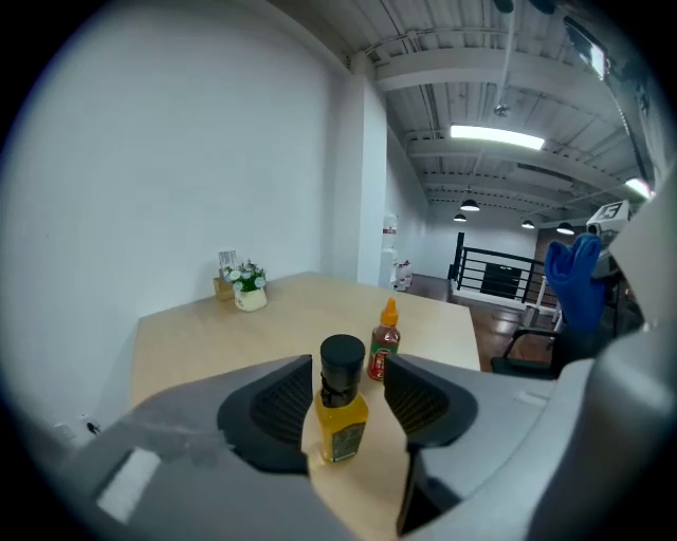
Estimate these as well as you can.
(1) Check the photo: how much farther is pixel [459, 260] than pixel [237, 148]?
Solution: 2548 mm
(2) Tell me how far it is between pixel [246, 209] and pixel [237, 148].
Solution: 313 mm
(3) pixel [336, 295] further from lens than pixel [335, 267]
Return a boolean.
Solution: false
